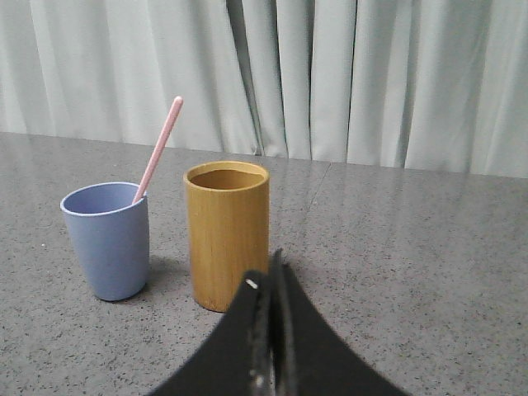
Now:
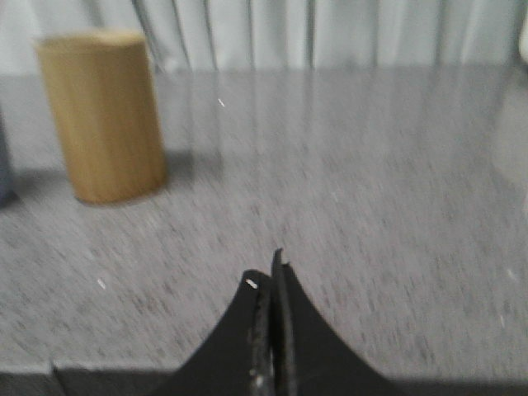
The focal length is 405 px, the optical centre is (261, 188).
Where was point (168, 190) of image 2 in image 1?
hidden
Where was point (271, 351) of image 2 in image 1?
on the gripper
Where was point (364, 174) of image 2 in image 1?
[449, 315]
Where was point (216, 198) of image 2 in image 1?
hidden
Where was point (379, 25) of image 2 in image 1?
[475, 137]
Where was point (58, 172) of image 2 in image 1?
[178, 264]
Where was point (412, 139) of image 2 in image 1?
[500, 277]
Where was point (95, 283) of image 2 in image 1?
hidden
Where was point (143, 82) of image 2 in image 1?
[264, 220]
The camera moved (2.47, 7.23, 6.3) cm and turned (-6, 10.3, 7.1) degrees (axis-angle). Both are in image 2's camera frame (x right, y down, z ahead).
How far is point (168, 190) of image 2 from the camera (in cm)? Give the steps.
In image 1: hidden, so can't triangulate
Estimated depth ≈ 35.0 cm
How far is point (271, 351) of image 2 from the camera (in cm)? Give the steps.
In image 1: it moves with the camera, so can't triangulate
Estimated depth ≈ 10.0 cm
